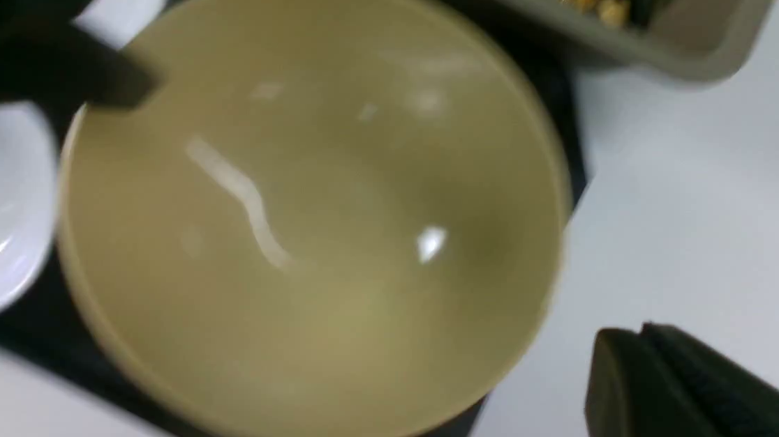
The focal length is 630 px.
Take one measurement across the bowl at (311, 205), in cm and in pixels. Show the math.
Actual size ≈ 22.6 cm
Edge pixels: (61, 197), (567, 223)
Size in pixels = √((567 − 61)² + (223 − 197)²) = 507 px
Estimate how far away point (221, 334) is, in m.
0.315
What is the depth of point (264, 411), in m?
0.287
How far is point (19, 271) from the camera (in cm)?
33.7
